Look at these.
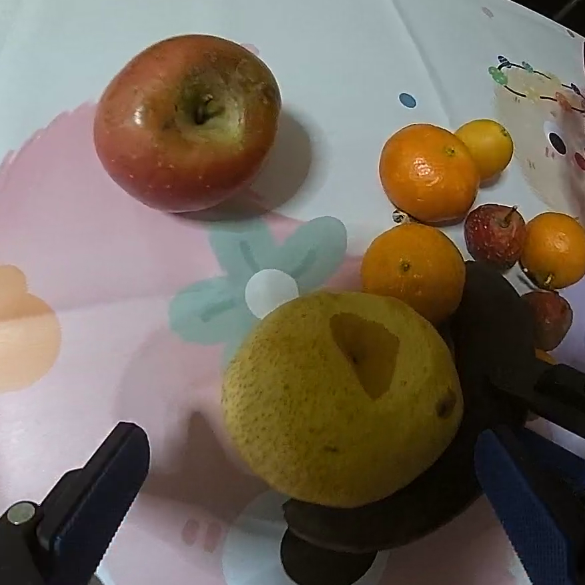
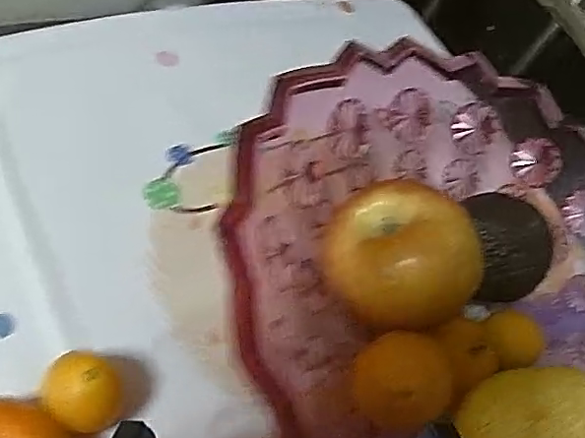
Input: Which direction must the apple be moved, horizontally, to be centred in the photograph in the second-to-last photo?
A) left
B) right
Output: B) right
